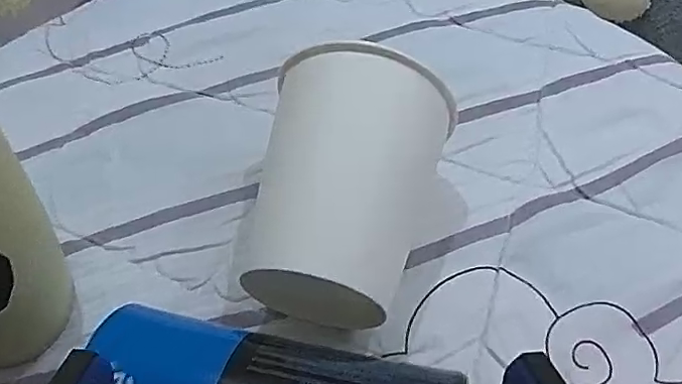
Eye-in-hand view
- true length of the white paper cup: 10.1 centimetres
- the white paper cup z distance from camera: 20.1 centimetres
- the white paper cup width (real): 6.0 centimetres
